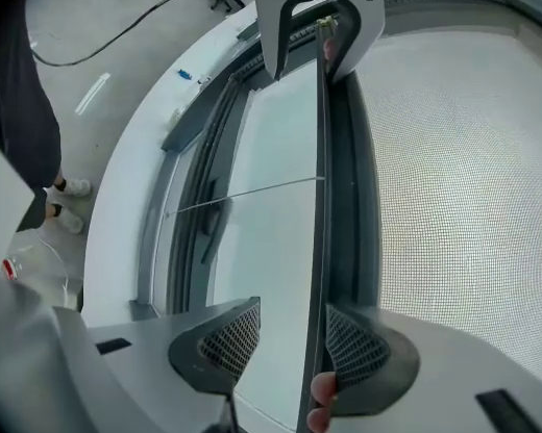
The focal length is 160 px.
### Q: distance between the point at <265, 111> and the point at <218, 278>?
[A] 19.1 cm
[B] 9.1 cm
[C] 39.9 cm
[C]

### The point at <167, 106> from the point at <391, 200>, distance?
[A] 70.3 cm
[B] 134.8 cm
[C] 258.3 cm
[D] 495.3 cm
[B]

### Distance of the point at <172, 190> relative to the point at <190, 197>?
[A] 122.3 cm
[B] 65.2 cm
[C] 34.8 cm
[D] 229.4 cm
[B]

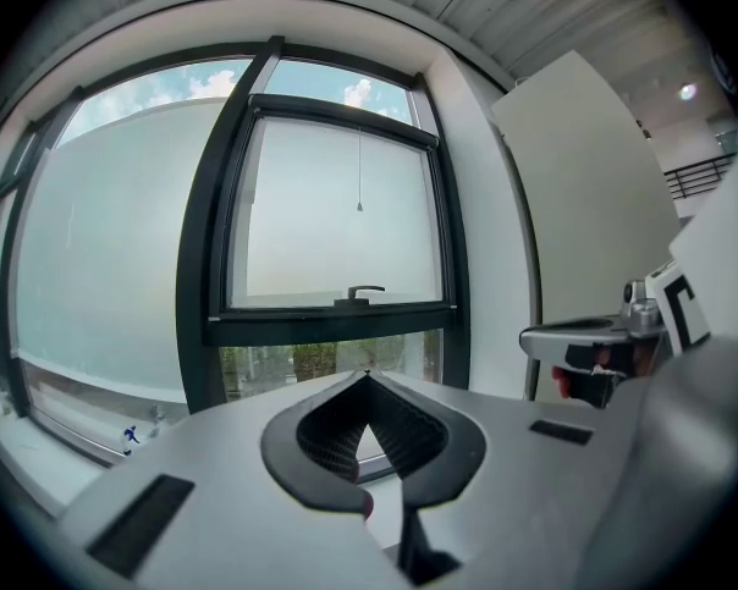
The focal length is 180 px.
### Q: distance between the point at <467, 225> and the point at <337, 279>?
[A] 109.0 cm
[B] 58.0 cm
[B]

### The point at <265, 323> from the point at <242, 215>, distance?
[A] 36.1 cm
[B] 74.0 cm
[A]

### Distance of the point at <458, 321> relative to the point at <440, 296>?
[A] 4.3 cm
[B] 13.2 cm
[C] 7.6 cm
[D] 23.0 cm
[B]

